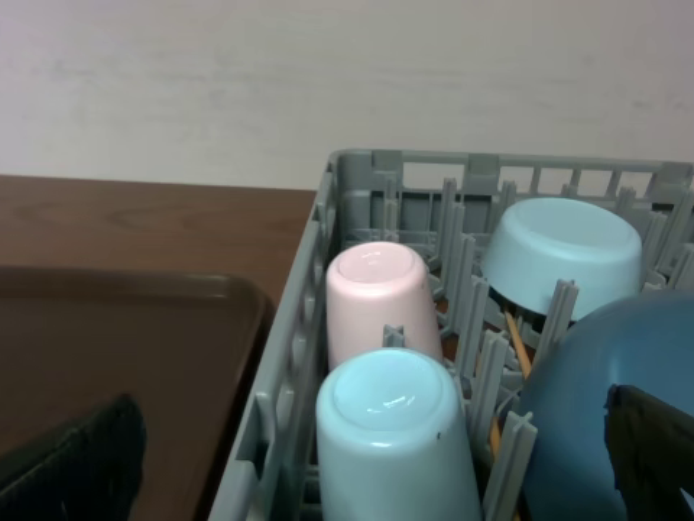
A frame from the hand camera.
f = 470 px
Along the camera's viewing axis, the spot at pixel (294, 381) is 24 cm out.
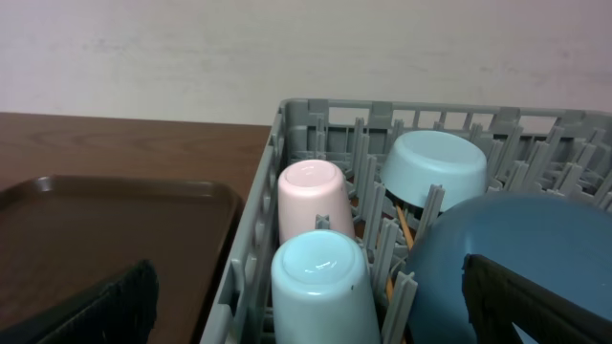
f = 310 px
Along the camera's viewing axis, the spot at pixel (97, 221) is 36 cm out.
